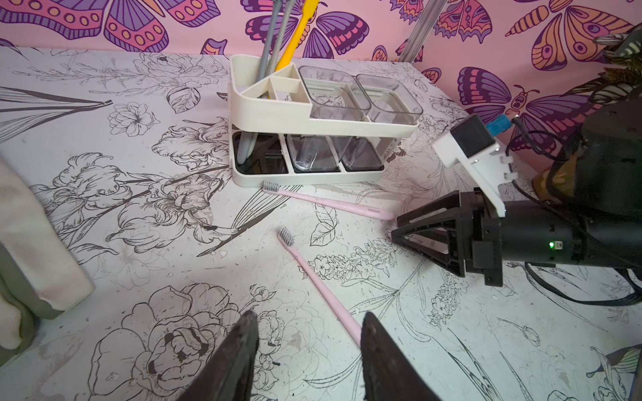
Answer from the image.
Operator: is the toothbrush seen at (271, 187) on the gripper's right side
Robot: no
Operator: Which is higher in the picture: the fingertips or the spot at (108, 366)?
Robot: the fingertips
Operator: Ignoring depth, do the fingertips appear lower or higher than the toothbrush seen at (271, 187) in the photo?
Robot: lower
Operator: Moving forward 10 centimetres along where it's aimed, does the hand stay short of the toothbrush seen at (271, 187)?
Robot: yes
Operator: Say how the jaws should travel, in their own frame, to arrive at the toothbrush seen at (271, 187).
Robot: left 5.0 centimetres, down 3.1 centimetres, forward 19.7 centimetres
